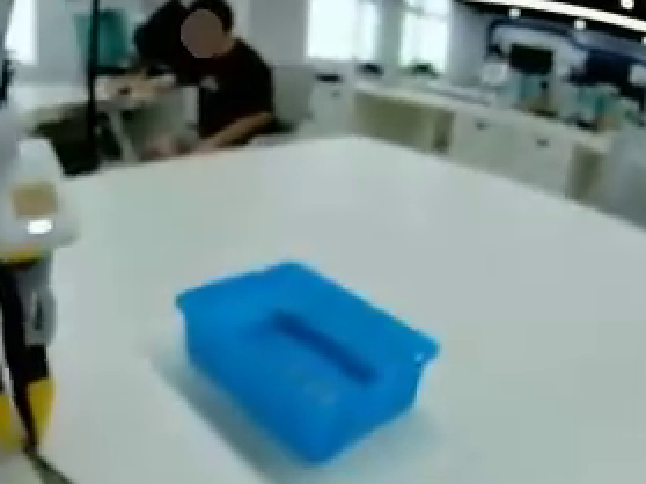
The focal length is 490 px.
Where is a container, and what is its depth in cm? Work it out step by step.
Pixel: (311, 362)
Edges: (183, 292), (395, 417)
Span in the image = √((395 - 183)² + (417 - 292)²) = 246 px
True span ≈ 18.8 cm
Distance from the camera = focal length · true span / span in the image = 490 · 18.8 / 246 = 37.4 cm
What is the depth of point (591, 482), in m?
0.284
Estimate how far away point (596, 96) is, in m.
4.128
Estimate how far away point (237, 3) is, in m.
3.527
